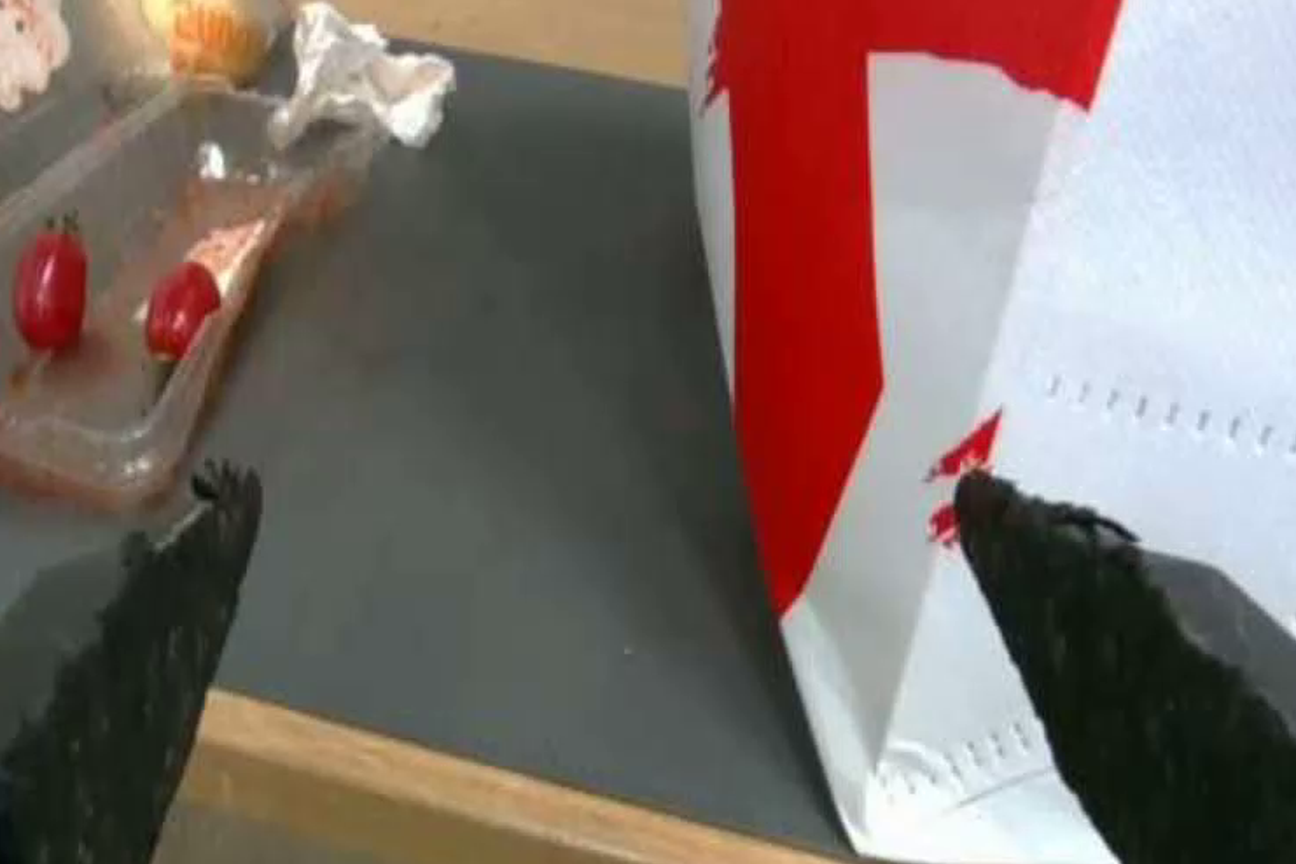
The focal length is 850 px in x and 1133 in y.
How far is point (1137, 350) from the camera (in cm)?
14.8
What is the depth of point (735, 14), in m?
0.20
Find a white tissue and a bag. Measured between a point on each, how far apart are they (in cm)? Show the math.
White tissue: at (350, 83), depth ≈ 42.5 cm
Bag: at (1039, 126), depth ≈ 14.1 cm
Gap in the image plane ≈ 21.0 cm
Depth gap = 42.5 - 14.1 = 28.4 cm
Total distance = √(gap in the image plane² + depth gap²) = √(21.0² + 28.4²) = 35.3 cm
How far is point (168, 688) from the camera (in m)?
0.10
